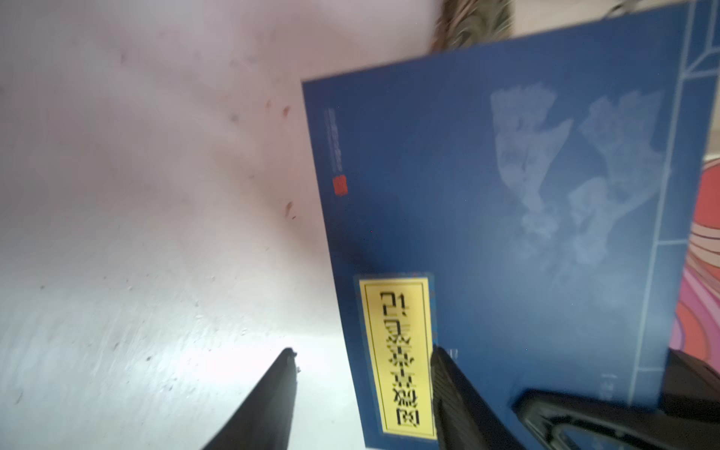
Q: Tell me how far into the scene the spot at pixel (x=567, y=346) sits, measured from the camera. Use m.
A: The depth is 0.111 meters.
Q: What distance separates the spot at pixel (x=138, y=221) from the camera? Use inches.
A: Maybe 5.3 inches.
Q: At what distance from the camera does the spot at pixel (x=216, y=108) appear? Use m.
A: The spot at pixel (x=216, y=108) sits about 0.153 meters away.
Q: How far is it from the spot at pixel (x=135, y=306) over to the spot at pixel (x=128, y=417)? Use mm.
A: Roughly 56 millimeters in a straight line.
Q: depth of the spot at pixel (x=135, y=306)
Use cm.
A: Depth: 13.4 centimeters.
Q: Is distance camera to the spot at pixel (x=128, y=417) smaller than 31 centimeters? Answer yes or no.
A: yes
